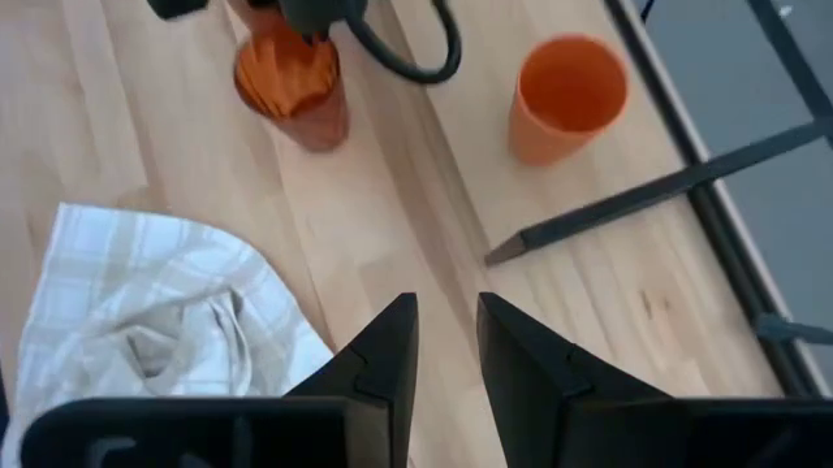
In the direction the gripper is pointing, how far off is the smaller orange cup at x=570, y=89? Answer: Roughly 10.8 inches.
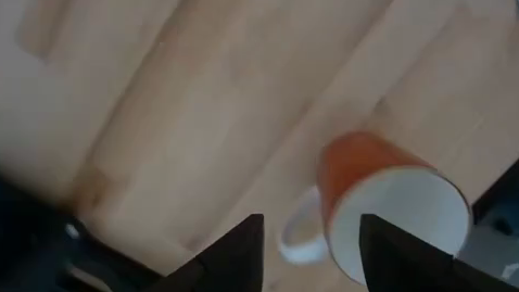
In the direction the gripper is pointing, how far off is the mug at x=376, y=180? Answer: Roughly 4.2 inches.
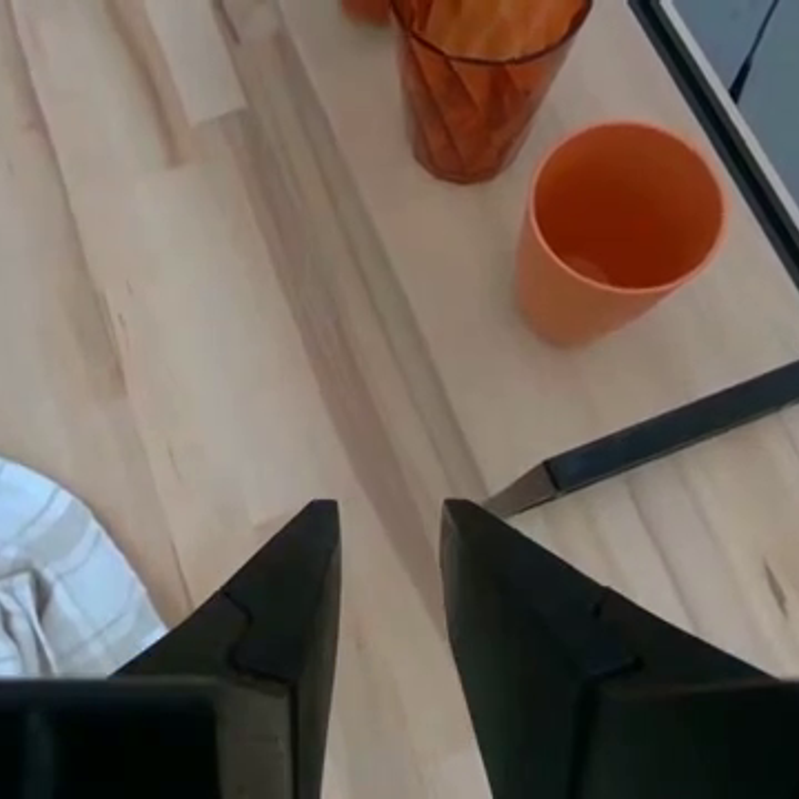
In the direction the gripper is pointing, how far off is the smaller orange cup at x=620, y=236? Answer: Roughly 10.6 inches.
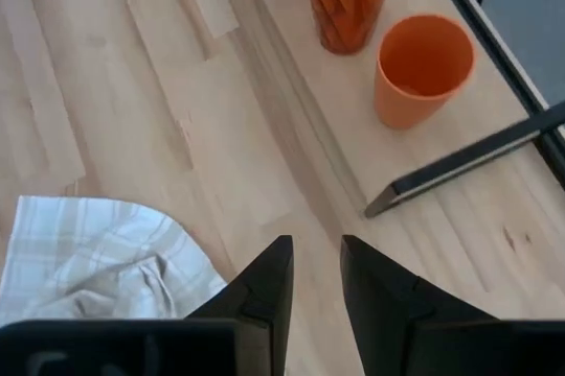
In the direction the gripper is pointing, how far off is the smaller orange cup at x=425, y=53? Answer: Roughly 9.9 inches.
